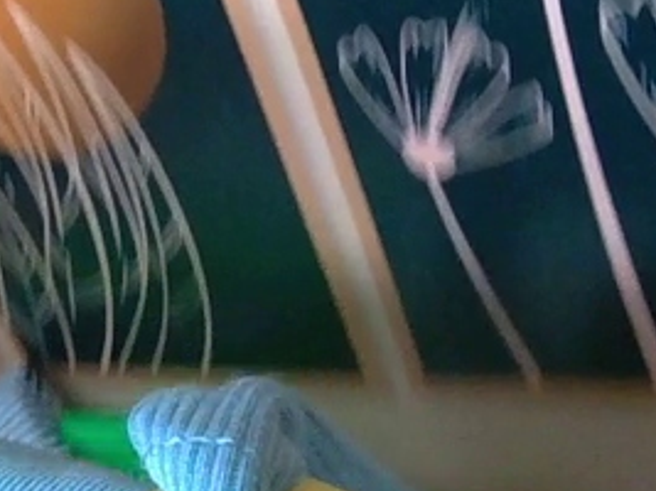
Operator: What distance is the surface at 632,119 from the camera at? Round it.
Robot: Maybe 0.49m.
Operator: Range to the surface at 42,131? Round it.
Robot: Looks like 0.64m.
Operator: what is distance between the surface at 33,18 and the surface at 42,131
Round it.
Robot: Approximately 0.08m.
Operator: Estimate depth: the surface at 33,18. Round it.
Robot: The camera is 0.58m from the surface at 33,18.
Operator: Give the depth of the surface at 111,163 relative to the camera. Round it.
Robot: 0.63m, roughly.
